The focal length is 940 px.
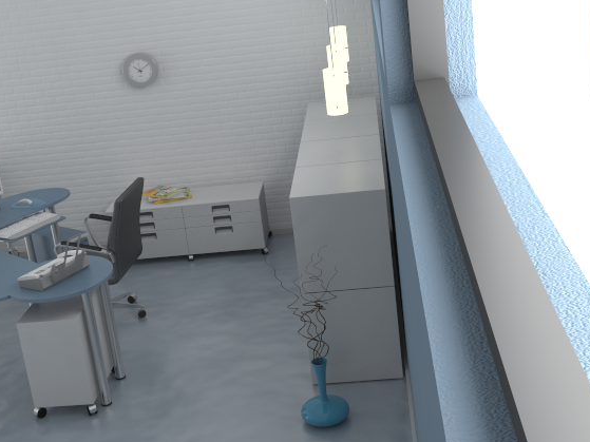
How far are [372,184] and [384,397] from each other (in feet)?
3.89

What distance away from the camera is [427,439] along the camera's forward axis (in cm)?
233

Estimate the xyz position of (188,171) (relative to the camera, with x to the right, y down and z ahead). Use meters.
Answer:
(-0.89, -0.41, 7.75)

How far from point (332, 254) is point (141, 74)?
9.86 ft

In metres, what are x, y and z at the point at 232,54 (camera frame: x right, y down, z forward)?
(-0.50, -1.33, 7.40)

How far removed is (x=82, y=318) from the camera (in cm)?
534

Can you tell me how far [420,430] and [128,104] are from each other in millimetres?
4943

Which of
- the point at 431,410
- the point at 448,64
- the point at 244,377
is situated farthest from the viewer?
the point at 244,377

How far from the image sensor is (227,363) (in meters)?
5.84

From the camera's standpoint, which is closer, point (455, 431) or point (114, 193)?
point (455, 431)

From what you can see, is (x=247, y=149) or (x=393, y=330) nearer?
(x=393, y=330)

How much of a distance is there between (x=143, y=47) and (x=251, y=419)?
11.3 ft

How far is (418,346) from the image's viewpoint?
2.38 m

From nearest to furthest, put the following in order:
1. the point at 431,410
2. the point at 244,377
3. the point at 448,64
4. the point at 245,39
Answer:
the point at 431,410 < the point at 448,64 < the point at 244,377 < the point at 245,39

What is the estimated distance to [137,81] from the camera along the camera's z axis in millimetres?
7471

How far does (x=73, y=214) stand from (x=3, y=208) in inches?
43.7

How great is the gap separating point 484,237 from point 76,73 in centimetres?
631

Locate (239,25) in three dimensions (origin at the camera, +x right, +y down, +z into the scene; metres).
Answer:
(-0.44, -1.54, 7.31)

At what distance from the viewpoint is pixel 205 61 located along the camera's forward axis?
7427 mm

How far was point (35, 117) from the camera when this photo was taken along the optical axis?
25.2 feet

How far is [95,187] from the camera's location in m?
7.85

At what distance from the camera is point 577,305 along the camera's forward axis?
1619 millimetres
